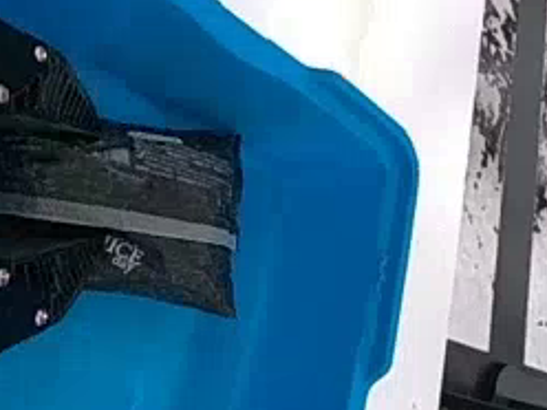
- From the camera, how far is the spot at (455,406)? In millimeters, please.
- Around 1411 mm.
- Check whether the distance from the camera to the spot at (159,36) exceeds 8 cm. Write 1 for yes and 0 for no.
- 1
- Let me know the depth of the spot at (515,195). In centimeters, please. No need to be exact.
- Around 225 cm.
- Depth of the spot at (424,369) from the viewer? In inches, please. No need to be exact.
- Around 15 in.
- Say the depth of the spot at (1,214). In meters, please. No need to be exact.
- Around 0.17 m.
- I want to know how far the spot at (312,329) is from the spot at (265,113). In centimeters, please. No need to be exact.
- Around 11 cm.
